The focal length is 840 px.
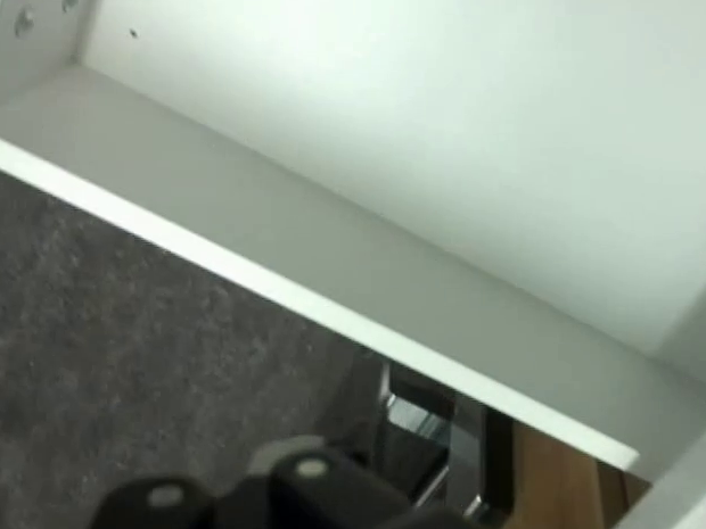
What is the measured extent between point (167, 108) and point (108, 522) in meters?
0.347

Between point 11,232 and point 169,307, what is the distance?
0.262 m

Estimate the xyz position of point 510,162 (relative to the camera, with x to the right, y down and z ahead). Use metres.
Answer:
(0.080, -0.052, 0.416)

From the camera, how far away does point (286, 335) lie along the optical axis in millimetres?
1394

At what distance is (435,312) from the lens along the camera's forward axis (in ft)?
1.295

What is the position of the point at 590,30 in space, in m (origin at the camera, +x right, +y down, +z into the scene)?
(0.110, -0.109, 0.380)

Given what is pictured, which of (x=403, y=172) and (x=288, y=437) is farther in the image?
(x=288, y=437)

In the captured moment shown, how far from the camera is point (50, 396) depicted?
60.70 inches

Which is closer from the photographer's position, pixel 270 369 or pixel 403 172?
pixel 403 172

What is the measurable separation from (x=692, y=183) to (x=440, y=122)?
5.15 inches

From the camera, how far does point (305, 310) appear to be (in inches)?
14.44

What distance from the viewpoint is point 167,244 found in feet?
1.174

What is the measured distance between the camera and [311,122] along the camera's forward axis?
0.423 meters

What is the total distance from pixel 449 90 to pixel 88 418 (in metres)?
1.310

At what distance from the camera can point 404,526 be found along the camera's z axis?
0.096 meters

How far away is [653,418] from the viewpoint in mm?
406

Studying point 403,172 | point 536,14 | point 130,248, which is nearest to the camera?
point 536,14
